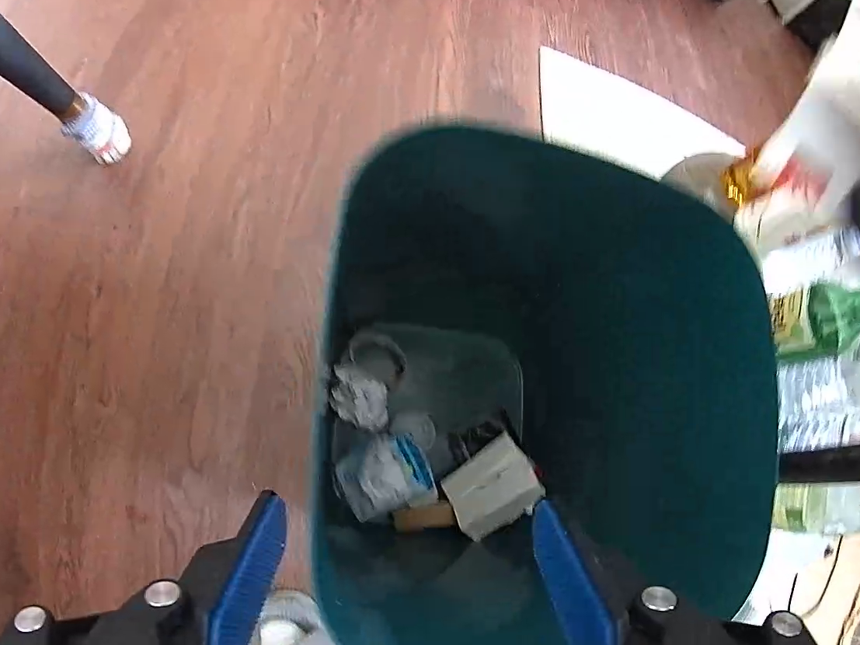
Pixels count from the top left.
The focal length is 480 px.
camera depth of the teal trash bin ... 13.3 inches
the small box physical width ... 3.1 inches
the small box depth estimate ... 15.0 inches
